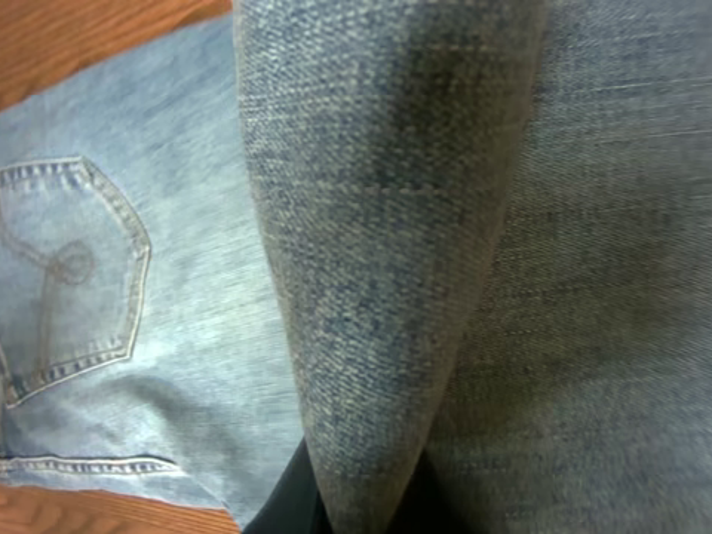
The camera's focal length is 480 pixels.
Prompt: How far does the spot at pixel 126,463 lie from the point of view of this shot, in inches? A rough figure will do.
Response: Depth: 11 in.

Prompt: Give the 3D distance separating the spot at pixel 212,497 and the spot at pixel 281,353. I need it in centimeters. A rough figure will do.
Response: Roughly 10 cm.

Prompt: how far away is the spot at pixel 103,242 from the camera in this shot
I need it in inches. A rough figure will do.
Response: The camera is 10 in from the spot at pixel 103,242.

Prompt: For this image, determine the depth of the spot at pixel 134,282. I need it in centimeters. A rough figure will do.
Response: It's about 26 cm away.

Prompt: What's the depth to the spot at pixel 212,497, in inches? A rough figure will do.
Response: Looks like 10 in.

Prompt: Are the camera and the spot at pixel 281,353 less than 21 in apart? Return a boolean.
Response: True

